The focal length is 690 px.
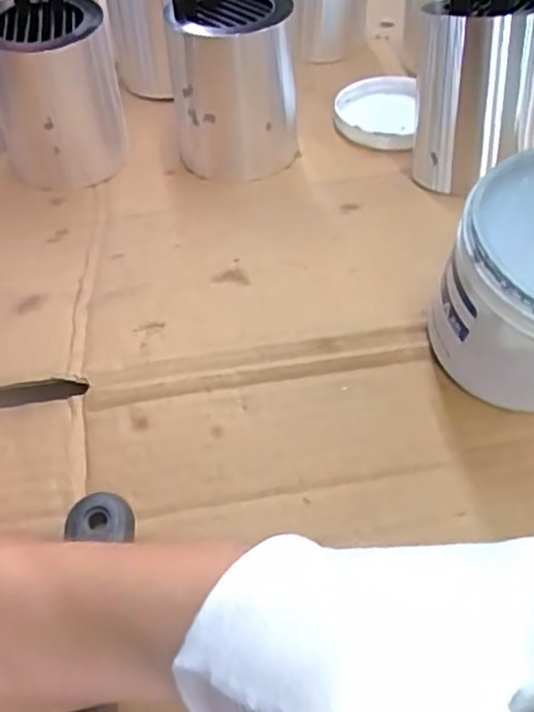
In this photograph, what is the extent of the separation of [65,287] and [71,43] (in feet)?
0.587

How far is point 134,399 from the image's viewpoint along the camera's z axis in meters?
0.313

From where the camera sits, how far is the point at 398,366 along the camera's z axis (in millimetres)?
322

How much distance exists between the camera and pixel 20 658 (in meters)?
0.187

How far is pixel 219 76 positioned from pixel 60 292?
7.23 inches

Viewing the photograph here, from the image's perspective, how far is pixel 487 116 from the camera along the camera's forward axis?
0.435m

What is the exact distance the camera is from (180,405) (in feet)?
1.018

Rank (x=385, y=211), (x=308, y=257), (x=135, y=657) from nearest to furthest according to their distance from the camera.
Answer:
(x=135, y=657) < (x=308, y=257) < (x=385, y=211)

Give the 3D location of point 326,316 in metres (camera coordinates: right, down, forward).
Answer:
(0.029, -0.019, 0.334)

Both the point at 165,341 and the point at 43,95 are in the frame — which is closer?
the point at 165,341

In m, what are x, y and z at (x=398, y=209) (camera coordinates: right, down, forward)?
(0.085, -0.095, 0.447)

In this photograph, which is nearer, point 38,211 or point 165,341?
point 165,341

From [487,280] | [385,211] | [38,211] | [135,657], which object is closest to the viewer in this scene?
[135,657]

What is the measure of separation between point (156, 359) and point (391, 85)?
37.6 centimetres

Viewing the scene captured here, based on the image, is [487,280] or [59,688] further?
[487,280]

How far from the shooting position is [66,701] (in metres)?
0.189

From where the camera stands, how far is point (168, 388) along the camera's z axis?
314mm

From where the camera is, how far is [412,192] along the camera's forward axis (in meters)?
0.470

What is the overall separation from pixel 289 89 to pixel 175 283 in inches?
7.78

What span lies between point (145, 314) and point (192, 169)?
208 millimetres

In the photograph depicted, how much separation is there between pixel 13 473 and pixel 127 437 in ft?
0.162

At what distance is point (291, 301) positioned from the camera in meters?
0.347

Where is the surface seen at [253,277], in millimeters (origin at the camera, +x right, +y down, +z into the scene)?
(-7, -43, 374)
